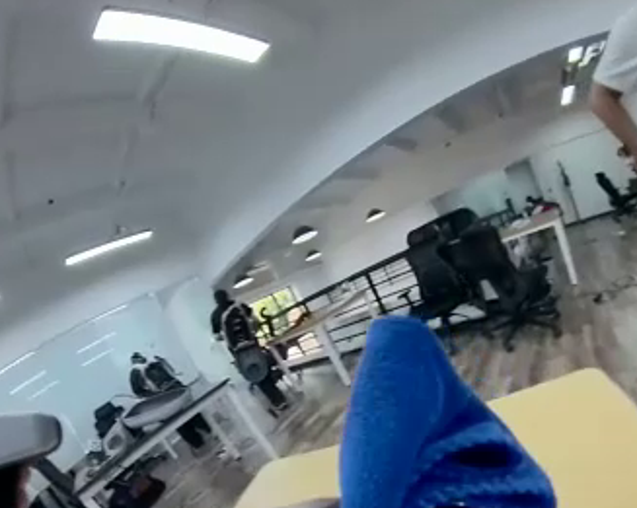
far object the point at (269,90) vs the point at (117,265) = point at (117,265)
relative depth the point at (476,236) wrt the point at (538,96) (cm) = -190
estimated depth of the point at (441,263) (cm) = 264
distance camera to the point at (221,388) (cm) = 187
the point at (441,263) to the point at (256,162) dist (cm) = 287
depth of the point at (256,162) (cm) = 425
